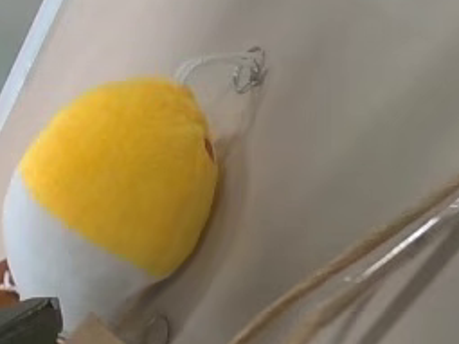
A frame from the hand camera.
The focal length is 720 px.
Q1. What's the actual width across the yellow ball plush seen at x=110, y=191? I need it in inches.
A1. 3.3

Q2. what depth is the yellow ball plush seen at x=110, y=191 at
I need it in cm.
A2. 23.0

